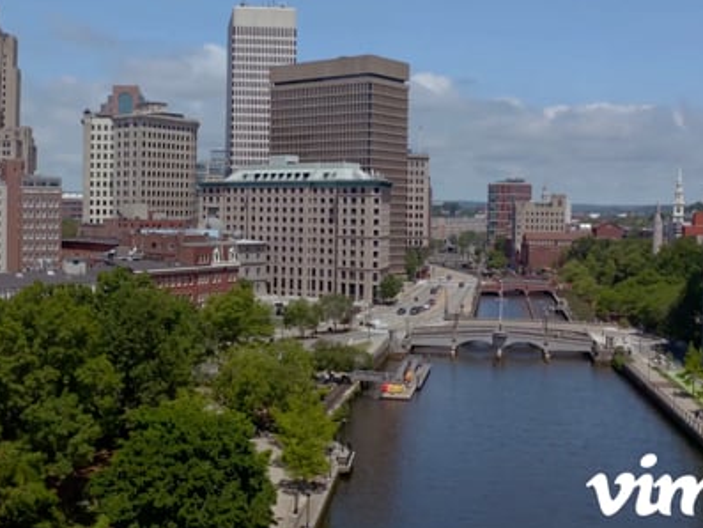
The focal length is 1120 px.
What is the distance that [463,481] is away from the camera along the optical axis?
6712 cm

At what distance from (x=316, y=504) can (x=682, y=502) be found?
21037mm

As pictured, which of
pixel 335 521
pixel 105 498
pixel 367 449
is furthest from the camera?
pixel 367 449

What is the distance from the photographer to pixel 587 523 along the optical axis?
59373 millimetres

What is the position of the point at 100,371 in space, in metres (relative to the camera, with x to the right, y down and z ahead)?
(-12.08, 5.16, 53.43)

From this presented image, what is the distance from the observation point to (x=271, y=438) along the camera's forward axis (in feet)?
235

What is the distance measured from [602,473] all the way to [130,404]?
28.8m

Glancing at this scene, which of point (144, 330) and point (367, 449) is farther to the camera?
point (367, 449)

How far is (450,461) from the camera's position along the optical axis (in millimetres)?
71984

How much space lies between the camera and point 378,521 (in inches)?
2294

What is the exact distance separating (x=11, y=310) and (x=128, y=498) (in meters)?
12.6

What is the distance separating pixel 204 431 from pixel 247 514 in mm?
3865

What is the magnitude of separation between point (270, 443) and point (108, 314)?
1316 cm

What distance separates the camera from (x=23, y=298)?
55.5 m

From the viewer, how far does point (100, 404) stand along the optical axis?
177ft

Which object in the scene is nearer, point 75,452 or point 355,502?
point 75,452

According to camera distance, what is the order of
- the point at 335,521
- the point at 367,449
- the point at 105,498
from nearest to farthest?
1. the point at 105,498
2. the point at 335,521
3. the point at 367,449

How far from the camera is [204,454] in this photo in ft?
150

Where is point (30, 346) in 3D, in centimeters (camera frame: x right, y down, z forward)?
(-1470, 379, 5082)

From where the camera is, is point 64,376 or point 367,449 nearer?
point 64,376

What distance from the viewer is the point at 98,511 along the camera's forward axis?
4773 centimetres

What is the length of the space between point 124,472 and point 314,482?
17561 millimetres

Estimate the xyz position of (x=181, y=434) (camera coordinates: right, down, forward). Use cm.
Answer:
(-699, 703, 4595)
